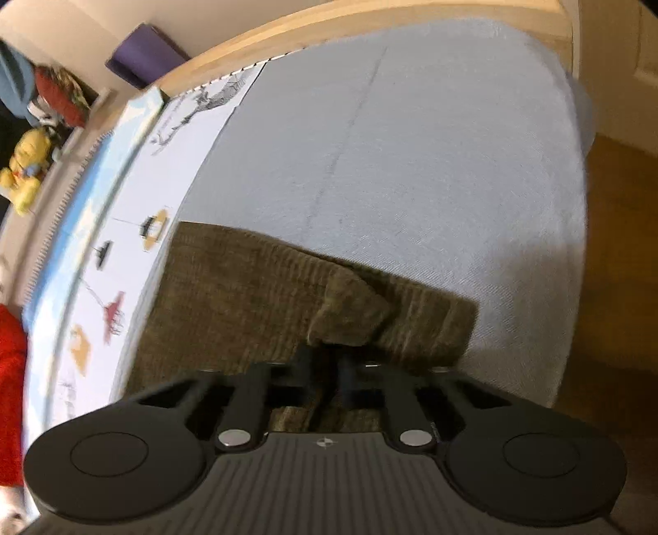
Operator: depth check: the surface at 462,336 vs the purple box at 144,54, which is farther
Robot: The purple box at 144,54
